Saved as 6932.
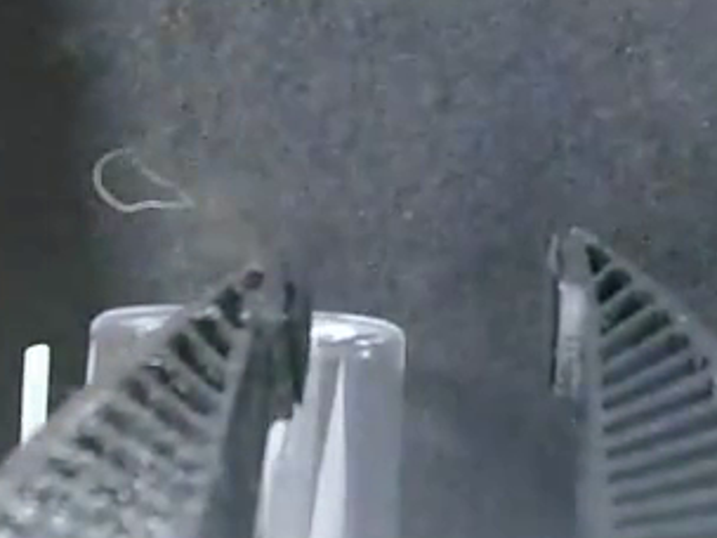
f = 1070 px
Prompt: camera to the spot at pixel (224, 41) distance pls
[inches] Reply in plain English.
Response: Around 6.9in.

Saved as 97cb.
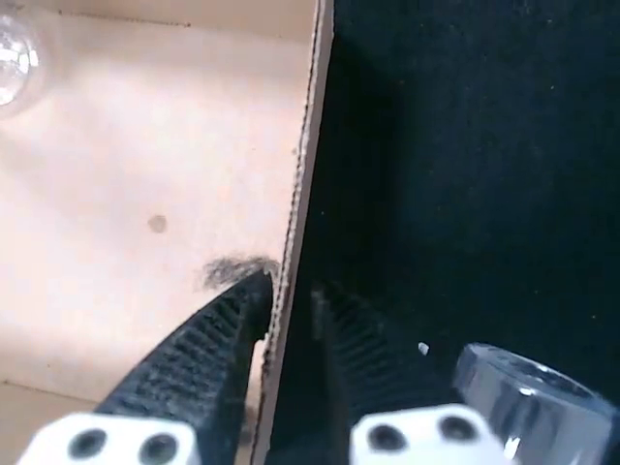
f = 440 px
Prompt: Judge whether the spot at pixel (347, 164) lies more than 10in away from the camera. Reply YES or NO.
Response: NO

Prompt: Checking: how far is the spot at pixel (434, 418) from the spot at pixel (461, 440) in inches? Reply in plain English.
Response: The distance is about 0.2in.

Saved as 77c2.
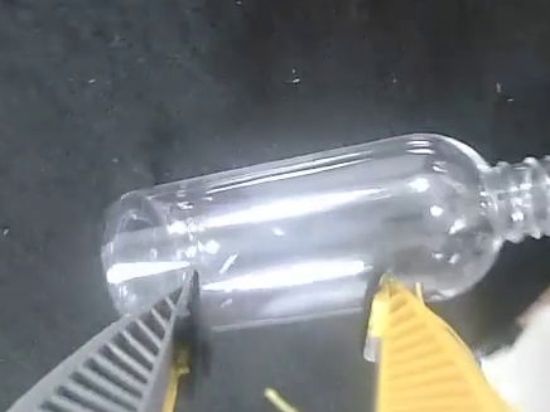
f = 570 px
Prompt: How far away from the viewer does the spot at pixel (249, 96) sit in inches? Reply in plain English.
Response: Estimated at 6.7in.

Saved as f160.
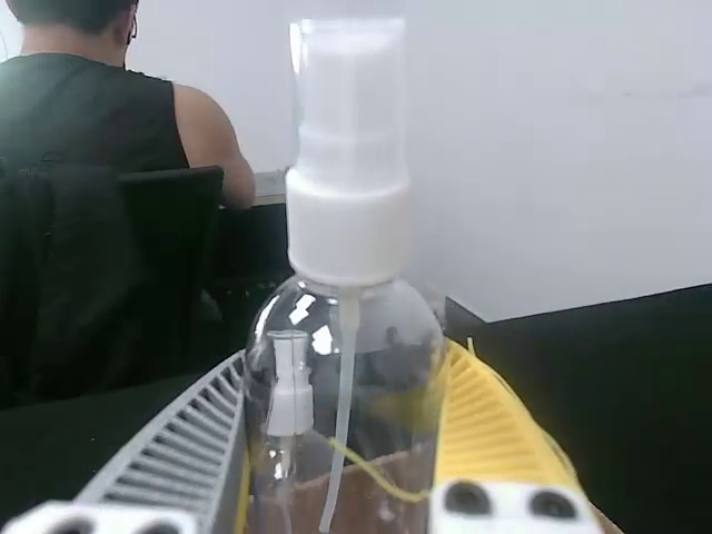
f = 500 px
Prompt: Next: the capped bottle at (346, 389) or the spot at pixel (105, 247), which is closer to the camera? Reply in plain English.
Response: Pretty sure it's the capped bottle at (346, 389).

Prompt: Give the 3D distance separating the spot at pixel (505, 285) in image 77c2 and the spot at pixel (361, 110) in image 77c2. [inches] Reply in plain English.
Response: roughly 2.7in

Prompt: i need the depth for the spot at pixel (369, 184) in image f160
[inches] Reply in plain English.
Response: Somewhere near 3.5in.

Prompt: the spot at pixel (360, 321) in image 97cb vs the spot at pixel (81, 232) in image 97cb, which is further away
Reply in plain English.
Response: The spot at pixel (81, 232) in image 97cb, I'd say.

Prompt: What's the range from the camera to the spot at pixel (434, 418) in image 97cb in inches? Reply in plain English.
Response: About 3.1in.

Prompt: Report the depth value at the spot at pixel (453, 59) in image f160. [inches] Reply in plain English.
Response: It's about 47.0in away.

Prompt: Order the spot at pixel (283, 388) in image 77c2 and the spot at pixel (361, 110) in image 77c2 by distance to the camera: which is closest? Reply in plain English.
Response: The spot at pixel (361, 110) in image 77c2 is closer.

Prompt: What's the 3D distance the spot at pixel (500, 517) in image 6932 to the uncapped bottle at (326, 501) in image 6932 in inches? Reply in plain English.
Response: Just about 1.1in.

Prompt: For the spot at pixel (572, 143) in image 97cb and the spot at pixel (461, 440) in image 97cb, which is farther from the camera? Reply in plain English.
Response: The spot at pixel (572, 143) in image 97cb lies farther out.

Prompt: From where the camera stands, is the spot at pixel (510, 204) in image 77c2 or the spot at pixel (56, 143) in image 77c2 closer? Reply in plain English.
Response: The closer one is the spot at pixel (510, 204) in image 77c2.

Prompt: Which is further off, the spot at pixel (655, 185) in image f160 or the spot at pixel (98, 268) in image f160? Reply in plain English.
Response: the spot at pixel (655, 185) in image f160

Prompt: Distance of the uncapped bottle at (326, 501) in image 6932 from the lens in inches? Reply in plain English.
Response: Approximately 6.0in.

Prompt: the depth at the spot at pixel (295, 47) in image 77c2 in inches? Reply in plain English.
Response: Estimated at 6.4in.

